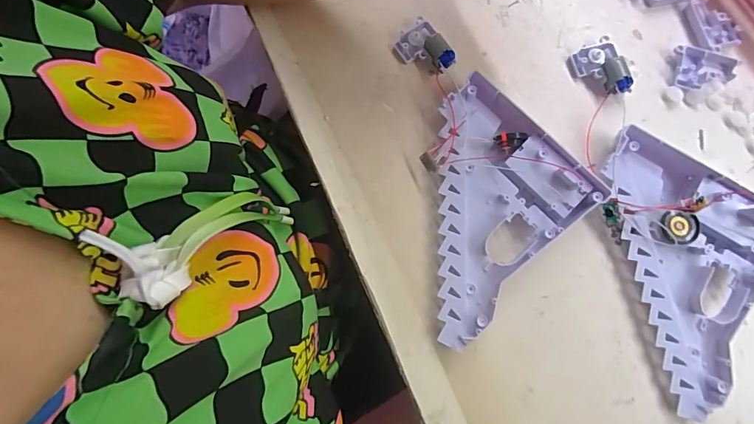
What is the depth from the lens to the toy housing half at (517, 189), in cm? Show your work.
Opposite edges: (593, 173), (438, 341)
Actual span parallel to the image plane ≈ 17.2 cm
Apparent span = √((593 − 438)² + (341 − 173)²) = 229 px
Focal length ≈ 410 px
Distance = focal length × actual span / apparent span = 410 × 17.2 / 229 = 30.8 cm
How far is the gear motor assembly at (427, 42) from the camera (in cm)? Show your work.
Opposite edges: (403, 31), (444, 71)
Actual span parallel to the image plane ≈ 4.8 cm
Apparent span = √((444 − 403)² + (71 − 31)²) = 57 px
Distance = focal length × actual span / apparent span = 410 × 4.8 / 57 = 34.5 cm
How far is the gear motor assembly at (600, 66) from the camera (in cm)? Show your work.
Opposite edges: (600, 39), (623, 94)
Actual span parallel to the image plane ≈ 4.9 cm
Apparent span = √((623 − 600)² + (94 − 39)²) = 60 px
Distance = focal length × actual span / apparent span = 410 × 4.9 / 60 = 33.5 cm
